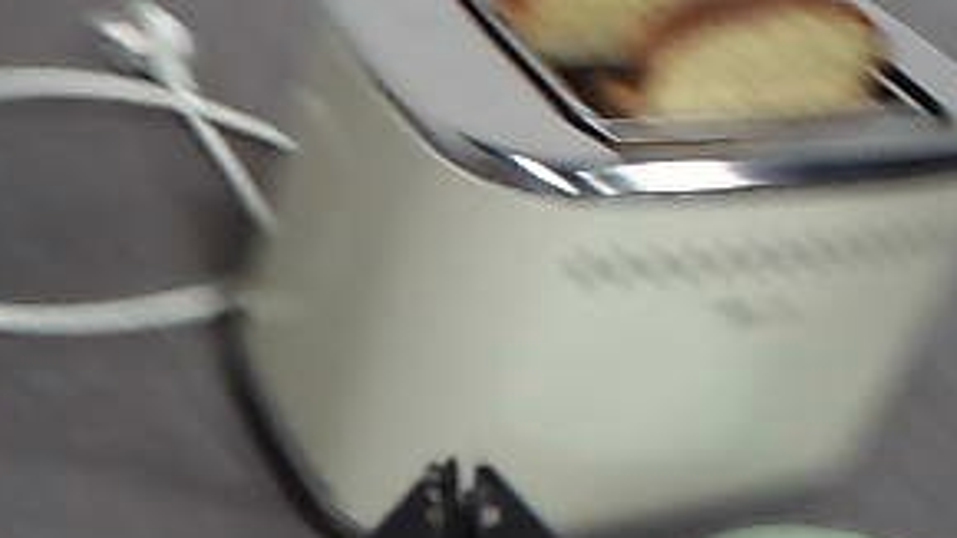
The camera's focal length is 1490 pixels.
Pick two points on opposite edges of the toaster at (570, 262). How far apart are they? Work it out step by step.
True size ≈ 24.5 cm
Edge pixels: (272, 231), (938, 302)
Apparent size = √((938 - 272)² + (302 - 231)²) = 670 px
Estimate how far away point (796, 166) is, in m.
0.467
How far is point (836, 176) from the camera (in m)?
0.475
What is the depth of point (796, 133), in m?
0.482
